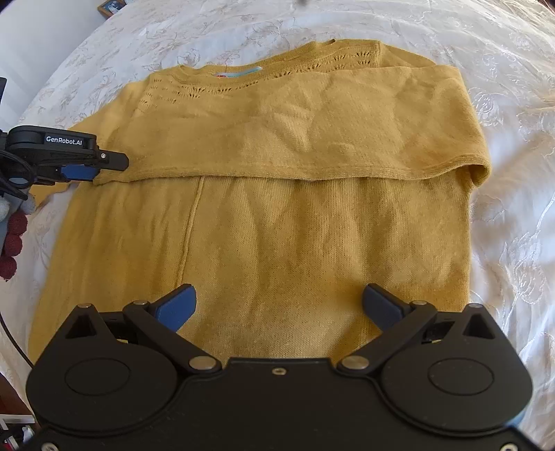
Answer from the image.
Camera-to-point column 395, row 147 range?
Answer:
6.4 inches
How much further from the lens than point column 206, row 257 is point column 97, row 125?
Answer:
4.4 inches
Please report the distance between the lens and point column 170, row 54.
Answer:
11.8 inches
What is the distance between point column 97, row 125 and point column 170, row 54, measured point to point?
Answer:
5.9 inches
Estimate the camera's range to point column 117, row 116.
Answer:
10.5 inches
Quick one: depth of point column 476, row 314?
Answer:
2.7 inches
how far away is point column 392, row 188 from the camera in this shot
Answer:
6.0 inches
